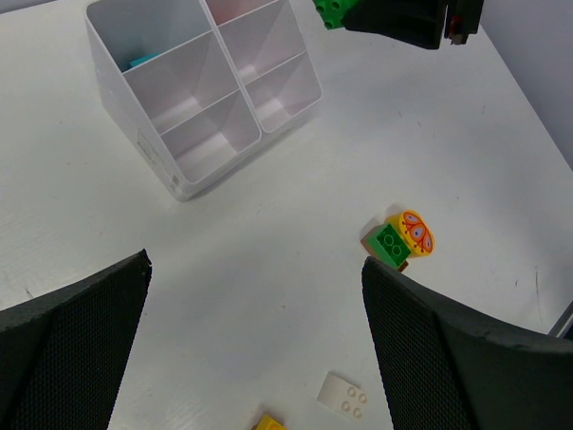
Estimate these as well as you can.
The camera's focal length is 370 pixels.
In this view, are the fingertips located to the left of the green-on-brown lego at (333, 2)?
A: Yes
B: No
A
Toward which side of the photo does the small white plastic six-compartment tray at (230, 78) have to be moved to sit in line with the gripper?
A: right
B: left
A
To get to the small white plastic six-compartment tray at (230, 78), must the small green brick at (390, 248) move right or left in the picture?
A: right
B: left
B
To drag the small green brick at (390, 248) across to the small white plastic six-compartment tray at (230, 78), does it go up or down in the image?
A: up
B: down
A
